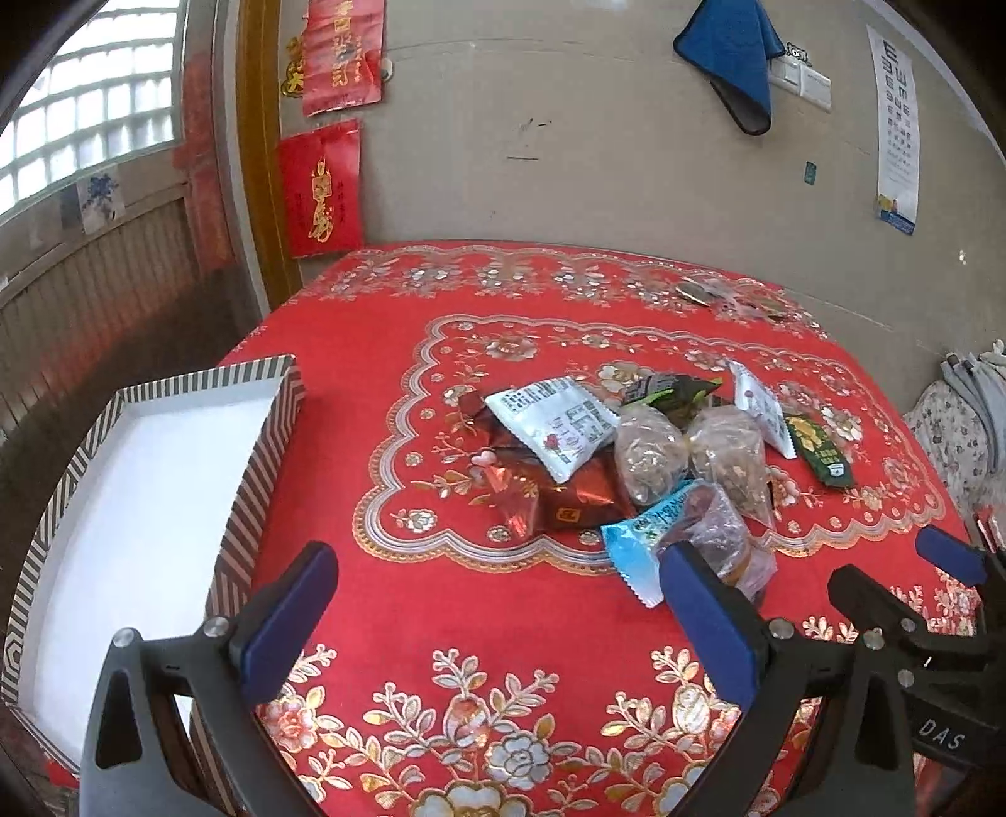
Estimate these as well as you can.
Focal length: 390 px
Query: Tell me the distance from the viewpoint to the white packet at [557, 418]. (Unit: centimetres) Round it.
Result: Depth: 21 centimetres.
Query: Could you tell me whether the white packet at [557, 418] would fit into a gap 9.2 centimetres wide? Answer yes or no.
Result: Yes.
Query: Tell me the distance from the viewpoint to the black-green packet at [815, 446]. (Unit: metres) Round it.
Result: Maybe 0.24 metres.
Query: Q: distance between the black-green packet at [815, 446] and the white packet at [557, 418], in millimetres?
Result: 238 millimetres or so.
